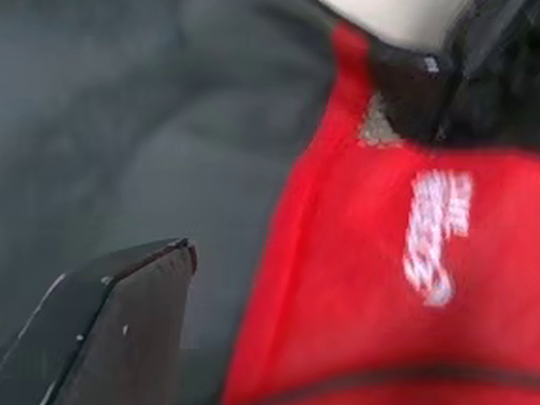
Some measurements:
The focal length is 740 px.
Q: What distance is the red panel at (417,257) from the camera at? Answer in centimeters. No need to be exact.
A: 19 cm.
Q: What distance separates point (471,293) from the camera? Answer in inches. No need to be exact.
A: 7 in.
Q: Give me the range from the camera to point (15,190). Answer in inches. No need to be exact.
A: 9 in.
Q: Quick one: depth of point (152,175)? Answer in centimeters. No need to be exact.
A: 22 cm.
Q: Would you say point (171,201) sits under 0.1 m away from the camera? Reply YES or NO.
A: NO.
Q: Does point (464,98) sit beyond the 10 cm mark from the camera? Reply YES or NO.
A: YES.
